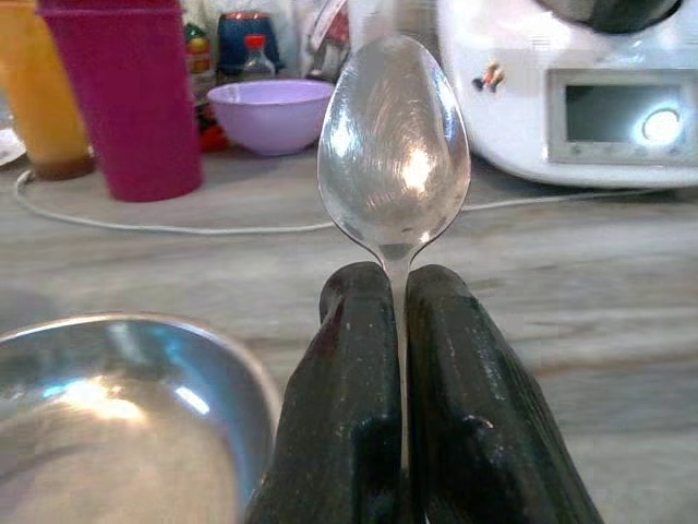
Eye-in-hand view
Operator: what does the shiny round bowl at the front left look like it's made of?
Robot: shiny metal, maybe steel
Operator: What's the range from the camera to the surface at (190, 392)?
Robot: 17.0 cm
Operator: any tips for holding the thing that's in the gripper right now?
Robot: keep a steady grip on the thin handle so it doesn't twist or slip.
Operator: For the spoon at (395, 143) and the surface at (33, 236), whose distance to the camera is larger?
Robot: The surface at (33, 236)
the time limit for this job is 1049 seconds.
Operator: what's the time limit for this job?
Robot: 1049 seconds
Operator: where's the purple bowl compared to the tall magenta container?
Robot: the purple bowl is to the right of the magenta container, a bit further back.
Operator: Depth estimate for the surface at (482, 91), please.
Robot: 37.6 cm
